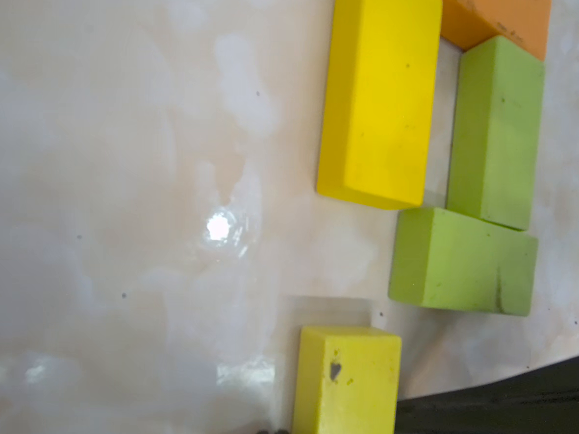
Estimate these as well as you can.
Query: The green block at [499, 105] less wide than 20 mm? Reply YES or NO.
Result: NO
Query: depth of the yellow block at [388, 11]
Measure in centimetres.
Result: Somewhere near 9.1 cm.
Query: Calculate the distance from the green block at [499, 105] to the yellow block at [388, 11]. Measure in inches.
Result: 2.2 in
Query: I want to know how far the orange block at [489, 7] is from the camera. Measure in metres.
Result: Roughly 0.111 m from the viewpoint.
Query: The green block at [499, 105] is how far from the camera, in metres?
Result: I'd say 0.115 m.
